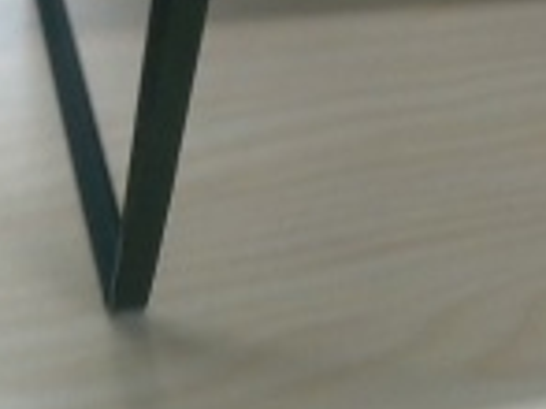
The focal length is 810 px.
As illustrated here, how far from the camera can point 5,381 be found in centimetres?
27.1

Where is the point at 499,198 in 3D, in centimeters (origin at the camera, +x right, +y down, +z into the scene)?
(9.8, -0.3, 37.6)

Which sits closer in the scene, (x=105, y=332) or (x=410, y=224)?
(x=105, y=332)

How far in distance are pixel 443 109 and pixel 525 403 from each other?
0.484 ft

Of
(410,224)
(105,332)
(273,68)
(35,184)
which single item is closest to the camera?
(105,332)

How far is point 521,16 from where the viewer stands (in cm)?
46.2

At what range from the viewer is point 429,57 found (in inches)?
16.72

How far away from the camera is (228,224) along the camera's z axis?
0.332 metres

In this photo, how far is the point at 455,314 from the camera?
0.332 meters

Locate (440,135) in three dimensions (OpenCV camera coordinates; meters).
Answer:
(0.076, -0.033, 0.393)

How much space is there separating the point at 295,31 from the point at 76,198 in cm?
15.6

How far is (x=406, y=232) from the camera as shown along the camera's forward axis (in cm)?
35.2

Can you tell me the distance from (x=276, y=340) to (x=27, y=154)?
12.8 centimetres

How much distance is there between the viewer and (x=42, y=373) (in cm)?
27.6

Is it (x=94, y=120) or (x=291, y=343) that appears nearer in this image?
(x=291, y=343)

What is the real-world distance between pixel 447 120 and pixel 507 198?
0.048 meters

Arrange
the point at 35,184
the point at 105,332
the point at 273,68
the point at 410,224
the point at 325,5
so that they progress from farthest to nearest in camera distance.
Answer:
the point at 325,5, the point at 273,68, the point at 410,224, the point at 35,184, the point at 105,332

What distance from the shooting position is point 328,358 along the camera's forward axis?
307mm

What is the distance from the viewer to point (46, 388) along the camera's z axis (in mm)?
273

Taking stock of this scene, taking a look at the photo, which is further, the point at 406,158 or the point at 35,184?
the point at 406,158

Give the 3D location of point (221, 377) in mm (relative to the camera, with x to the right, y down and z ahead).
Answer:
(-19, 61, 292)

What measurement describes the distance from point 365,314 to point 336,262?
2.4cm

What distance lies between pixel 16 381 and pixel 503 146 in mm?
248
